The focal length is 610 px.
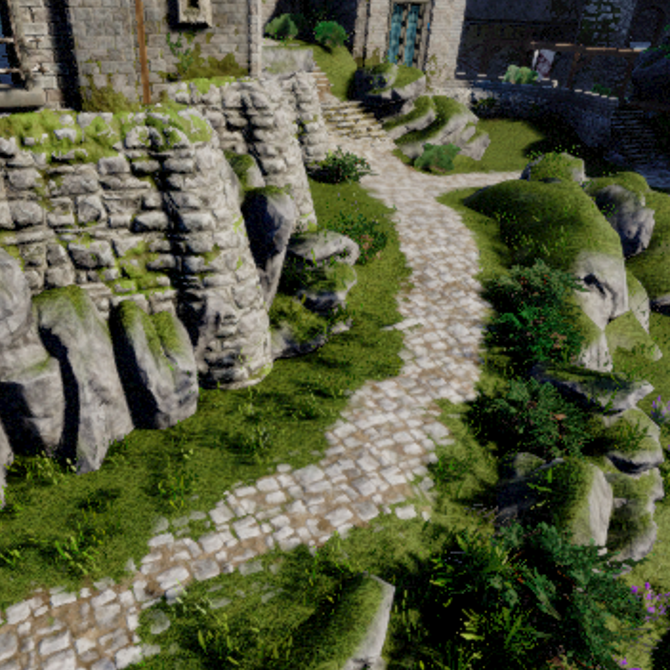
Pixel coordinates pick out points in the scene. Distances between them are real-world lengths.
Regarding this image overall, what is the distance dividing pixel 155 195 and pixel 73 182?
1392 millimetres

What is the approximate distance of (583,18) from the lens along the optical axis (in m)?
53.1

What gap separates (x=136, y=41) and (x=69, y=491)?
7.55 meters

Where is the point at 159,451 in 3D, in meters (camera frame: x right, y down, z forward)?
(-3.16, 2.11, 10.58)

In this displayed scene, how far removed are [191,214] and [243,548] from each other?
592 centimetres

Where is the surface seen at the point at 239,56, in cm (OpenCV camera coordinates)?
(-223, -626, 1434)

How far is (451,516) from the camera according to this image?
1031 cm

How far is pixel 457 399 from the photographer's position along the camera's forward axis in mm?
12874

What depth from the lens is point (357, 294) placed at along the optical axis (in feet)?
51.5

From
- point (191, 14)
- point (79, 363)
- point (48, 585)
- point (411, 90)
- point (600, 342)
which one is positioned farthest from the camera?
point (411, 90)

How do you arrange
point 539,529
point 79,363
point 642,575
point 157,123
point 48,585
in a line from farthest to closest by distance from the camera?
point 642,575 > point 157,123 > point 79,363 > point 539,529 > point 48,585

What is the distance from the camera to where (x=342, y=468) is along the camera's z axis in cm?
1062

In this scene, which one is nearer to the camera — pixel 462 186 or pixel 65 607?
pixel 65 607

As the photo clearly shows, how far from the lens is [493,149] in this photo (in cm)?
3412

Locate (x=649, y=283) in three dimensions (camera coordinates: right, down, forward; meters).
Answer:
(10.42, -1.60, 21.48)

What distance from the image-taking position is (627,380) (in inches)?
518

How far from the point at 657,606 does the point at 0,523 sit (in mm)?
10879

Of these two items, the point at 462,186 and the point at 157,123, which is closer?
the point at 157,123

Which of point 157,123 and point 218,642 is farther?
point 157,123

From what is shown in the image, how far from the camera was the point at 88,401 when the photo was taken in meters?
9.95

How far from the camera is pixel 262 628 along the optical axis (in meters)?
7.74

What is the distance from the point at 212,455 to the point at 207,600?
3.05m

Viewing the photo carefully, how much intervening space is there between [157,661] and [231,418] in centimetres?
497
